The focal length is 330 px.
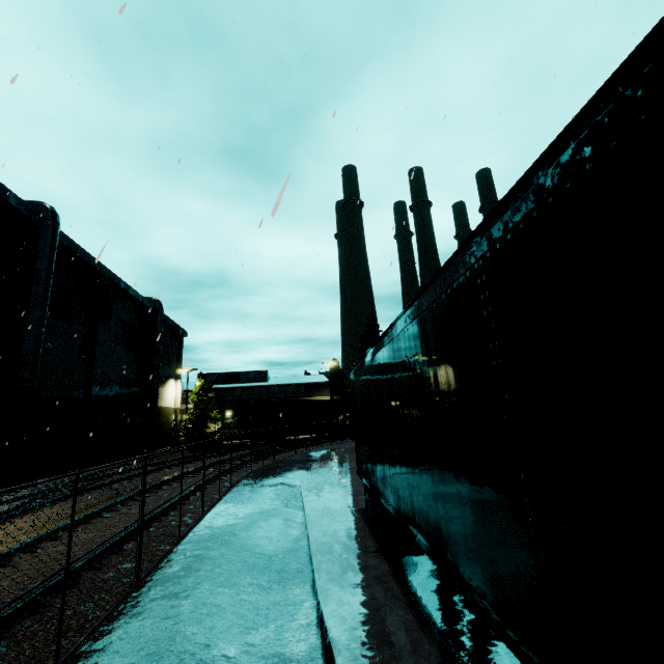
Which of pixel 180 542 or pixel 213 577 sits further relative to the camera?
pixel 180 542

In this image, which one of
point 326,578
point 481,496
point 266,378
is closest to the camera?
point 481,496

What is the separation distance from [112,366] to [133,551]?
27.7m

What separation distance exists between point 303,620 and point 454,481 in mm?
3892

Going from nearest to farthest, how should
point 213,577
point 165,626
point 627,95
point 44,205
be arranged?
point 627,95
point 165,626
point 213,577
point 44,205

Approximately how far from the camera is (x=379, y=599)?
4.56 m

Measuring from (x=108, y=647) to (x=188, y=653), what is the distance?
1034mm

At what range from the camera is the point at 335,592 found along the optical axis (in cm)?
480

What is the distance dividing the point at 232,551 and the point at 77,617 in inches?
118

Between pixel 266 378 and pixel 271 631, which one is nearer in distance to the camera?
pixel 271 631

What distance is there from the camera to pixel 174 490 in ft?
43.6

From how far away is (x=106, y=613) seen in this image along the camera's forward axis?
15.5 ft

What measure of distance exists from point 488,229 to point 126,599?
717 cm

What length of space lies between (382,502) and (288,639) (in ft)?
7.76

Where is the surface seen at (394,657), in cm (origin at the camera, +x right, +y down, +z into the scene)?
(66, 340, 347)

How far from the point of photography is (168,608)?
196 inches

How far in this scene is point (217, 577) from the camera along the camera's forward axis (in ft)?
19.6

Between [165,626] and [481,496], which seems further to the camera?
[165,626]

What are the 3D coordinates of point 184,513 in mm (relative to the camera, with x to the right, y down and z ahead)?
(-4338, 5313, 9742)

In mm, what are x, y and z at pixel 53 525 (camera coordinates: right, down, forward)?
(-8332, 5787, 9930)

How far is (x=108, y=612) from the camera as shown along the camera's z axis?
475 centimetres

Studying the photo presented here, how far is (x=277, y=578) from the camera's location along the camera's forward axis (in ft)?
20.9

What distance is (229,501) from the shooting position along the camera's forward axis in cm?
1141
